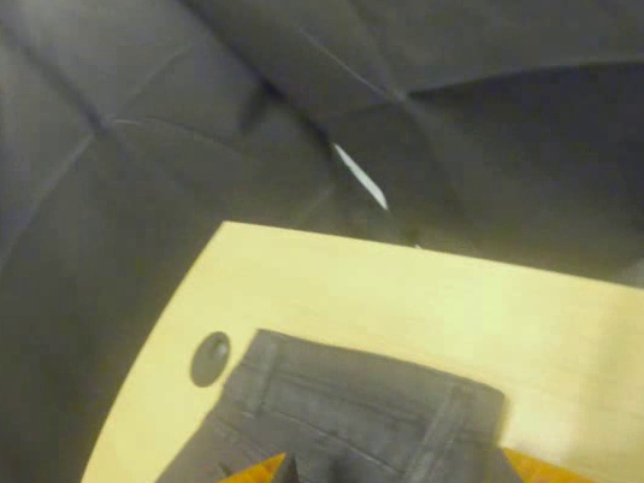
What's the camera depth reading for the surface at [544, 206], in m? Round it.
0.48m.
Which lies at a shorter distance from the camera: the surface at [362, 56] or the surface at [179, 260]?
The surface at [362, 56].
What's the camera depth reading for the surface at [417, 33], in m? Round it.
0.37m.
How far does the surface at [468, 171] lie from the point of view of this shot, in m? Round it.
0.50m.
So is the surface at [157, 200] further from the camera than 0.26m, would you say? True or false?
True.
In three-dimensional space, how far apart are the surface at [248, 102] and the surface at [362, 56], in m? Round it.
0.21m.
Q: distance between the surface at [544, 206] and the surface at [417, 33], in m? Round it.
0.31m.
